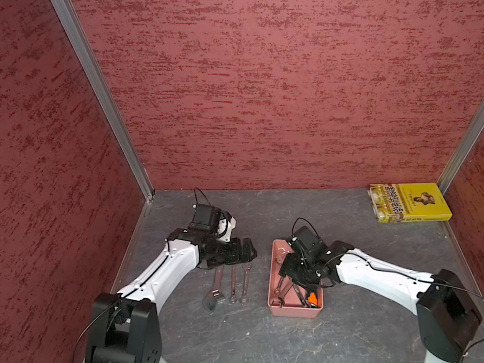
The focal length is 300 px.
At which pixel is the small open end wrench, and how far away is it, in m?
(244, 299), 0.940 m
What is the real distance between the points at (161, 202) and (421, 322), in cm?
102.8
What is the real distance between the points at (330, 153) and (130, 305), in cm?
86.6
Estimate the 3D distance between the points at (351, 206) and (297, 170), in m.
0.26
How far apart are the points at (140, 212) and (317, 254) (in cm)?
84.6
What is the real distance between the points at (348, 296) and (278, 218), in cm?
38.5
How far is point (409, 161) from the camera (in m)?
1.16
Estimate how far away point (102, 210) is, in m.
0.95
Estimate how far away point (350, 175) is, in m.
1.21
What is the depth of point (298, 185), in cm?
124.7
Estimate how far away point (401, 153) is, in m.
1.13
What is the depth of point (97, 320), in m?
0.43
